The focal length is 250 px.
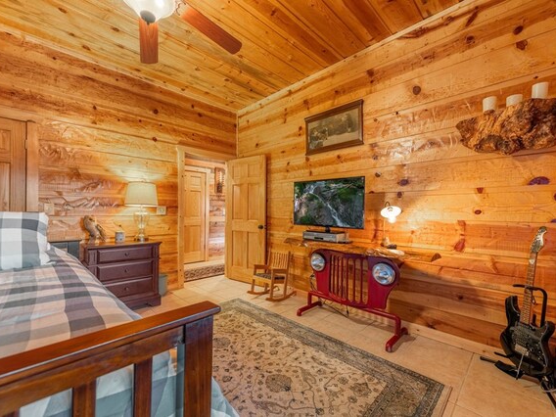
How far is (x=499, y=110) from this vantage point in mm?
1863

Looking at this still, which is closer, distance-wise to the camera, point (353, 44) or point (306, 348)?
point (306, 348)

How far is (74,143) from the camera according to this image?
2.81 meters

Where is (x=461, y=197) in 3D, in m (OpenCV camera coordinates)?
(1.52, -0.09, 2.16)

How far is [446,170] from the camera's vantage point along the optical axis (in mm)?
2224

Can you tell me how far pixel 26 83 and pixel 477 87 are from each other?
13.8 feet

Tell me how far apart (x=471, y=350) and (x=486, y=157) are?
5.08 ft

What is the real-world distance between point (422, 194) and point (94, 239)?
346 cm

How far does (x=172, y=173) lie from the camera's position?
3.56 metres

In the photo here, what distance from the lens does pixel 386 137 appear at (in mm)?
2587

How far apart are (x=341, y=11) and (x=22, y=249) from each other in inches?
119

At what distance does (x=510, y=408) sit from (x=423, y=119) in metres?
2.14

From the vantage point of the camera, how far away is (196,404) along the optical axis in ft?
2.47

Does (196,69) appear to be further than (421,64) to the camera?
Yes

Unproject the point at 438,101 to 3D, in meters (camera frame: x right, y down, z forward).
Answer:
(1.40, -0.94, 2.28)

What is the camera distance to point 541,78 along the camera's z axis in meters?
1.85

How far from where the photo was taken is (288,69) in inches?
122

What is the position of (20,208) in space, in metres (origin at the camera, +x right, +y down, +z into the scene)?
(-2.58, 0.01, 2.47)

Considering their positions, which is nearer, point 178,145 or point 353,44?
point 353,44

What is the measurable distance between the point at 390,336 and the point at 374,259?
0.71m

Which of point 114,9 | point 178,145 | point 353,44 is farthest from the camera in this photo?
point 178,145

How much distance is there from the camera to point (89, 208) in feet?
9.47

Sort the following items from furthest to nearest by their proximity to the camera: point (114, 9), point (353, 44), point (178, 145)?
point (178, 145) > point (353, 44) > point (114, 9)
